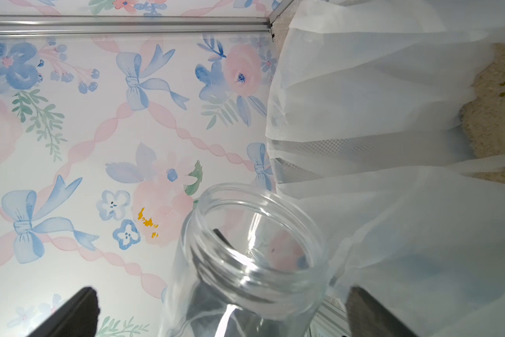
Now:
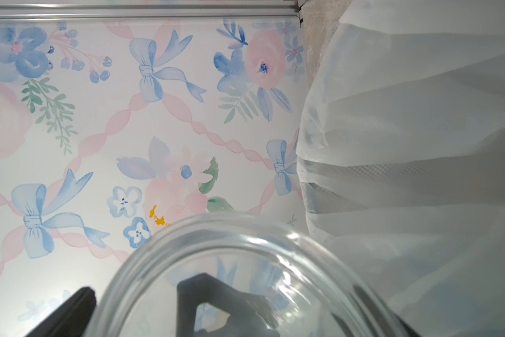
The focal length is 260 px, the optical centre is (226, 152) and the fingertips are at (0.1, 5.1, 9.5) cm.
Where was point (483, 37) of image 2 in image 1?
[386, 35]
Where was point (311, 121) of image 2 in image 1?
[274, 106]
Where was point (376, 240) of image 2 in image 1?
[331, 200]
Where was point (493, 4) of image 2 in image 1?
[386, 11]
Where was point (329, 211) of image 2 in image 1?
[293, 181]
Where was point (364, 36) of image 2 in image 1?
[305, 36]
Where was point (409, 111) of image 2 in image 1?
[346, 94]
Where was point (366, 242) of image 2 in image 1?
[324, 202]
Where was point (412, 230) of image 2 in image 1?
[357, 190]
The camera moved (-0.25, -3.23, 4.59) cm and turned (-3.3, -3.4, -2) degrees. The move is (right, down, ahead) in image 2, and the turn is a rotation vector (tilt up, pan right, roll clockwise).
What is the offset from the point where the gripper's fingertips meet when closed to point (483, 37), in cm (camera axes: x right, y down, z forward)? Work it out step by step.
Match in image 1: (386, 35)
Lens distortion: small
With the camera's turn undone = (386, 35) rotated by (3.3, 3.4, 2) degrees = (418, 18)
Shift in x = 418 - 483 = -65 px
Pixels from centre = 418 - 226 = 192 px
Depth = (focal length * move right - pixels from centre * move ahead) / shift = (260 * (-0.25) - 192 * 4.59) / (-65) = (-65 - 881.28) / (-65) = -946.28 / (-65) = 14.6 cm
Right of the camera ~ 14.5 cm
Down from the camera ~ -6.0 cm
Offset = (right, down, depth) - fingertips = (14.5, -6.0, 14.6) - (0.1, 5.1, 9.5) = (14.4, -11.1, 5.1) cm
Between the fingers? no
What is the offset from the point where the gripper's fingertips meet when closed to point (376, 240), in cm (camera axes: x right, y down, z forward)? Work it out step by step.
Match in image 1: (331, 200)
Lens distortion: small
With the camera's turn undone = (331, 200) rotated by (3.3, 3.4, 2) degrees = (347, 190)
Shift in y = 190 - 240 = -50 px
Pixels from centre = 190 - 152 = 38 px
Depth = (focal length * move down - pixels from centre * move ahead) / shift = (260 * (-3.23) - 38 * 4.59) / (-50) = (-839.8 - 174.42) / (-50) = -1014.22 / (-50) = 20.3 cm
Right of the camera ~ 11.8 cm
Down from the camera ~ 6.4 cm
Offset = (right, down, depth) - fingertips = (11.8, 6.4, 20.3) - (0.1, 5.1, 9.5) = (11.7, 1.3, 10.8) cm
Between the fingers? no
